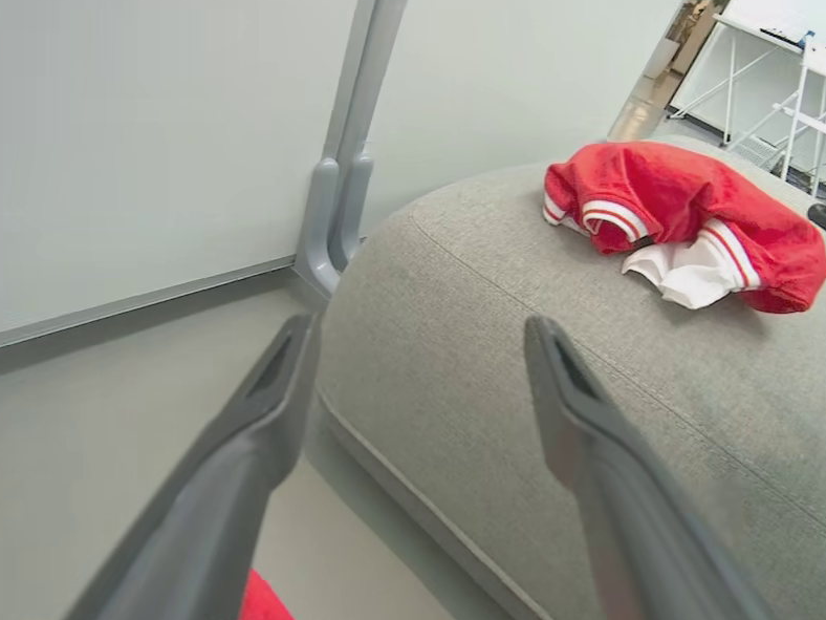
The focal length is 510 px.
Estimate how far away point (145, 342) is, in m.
0.646
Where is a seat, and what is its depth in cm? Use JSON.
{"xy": [476, 432], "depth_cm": 41.3}
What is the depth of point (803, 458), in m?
0.332
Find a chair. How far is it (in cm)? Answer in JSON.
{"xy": [823, 63], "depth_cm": 258.0}
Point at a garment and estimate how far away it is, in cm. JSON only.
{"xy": [677, 215], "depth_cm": 41.0}
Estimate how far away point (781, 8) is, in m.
3.234
